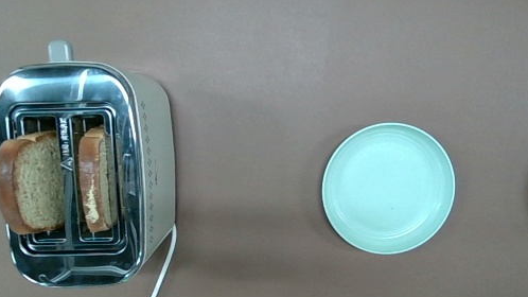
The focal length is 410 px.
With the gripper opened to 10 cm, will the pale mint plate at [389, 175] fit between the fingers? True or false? False
